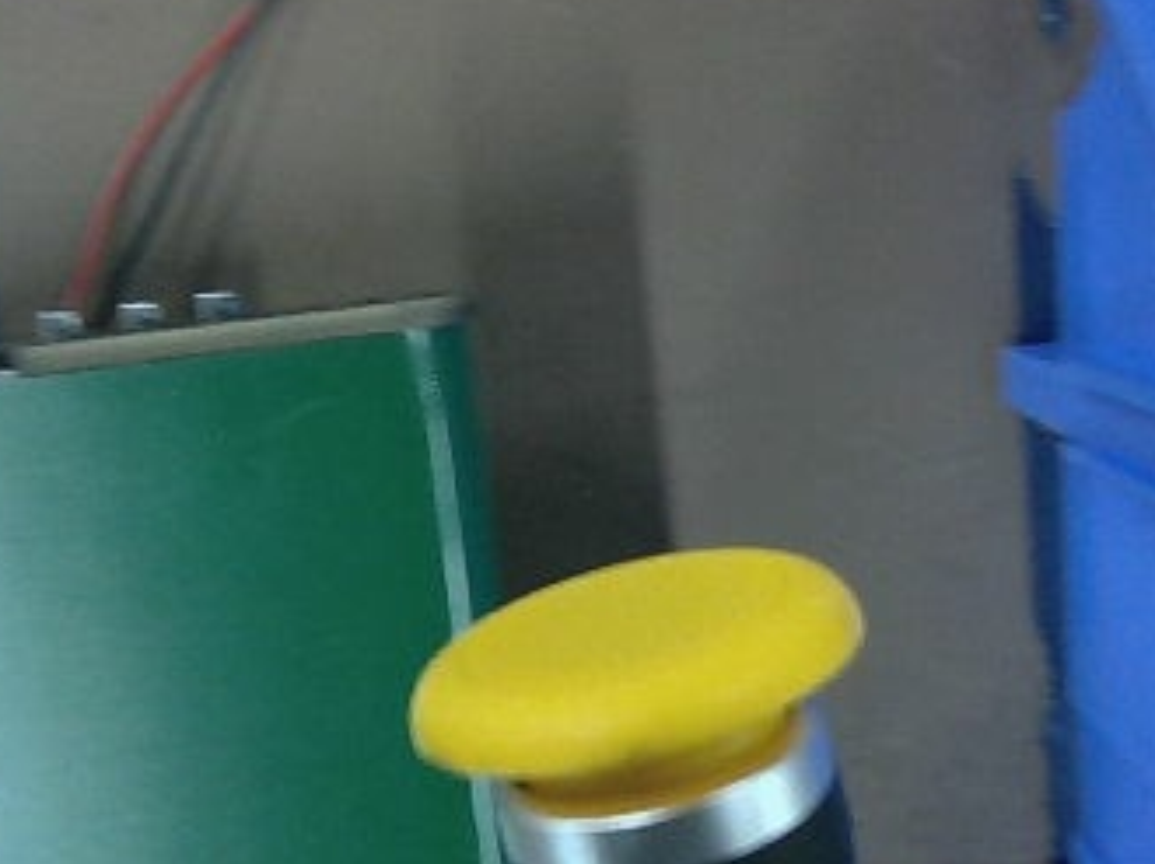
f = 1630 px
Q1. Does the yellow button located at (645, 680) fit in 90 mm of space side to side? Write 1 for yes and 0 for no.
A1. 1

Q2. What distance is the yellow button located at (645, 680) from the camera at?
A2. 5.4 in

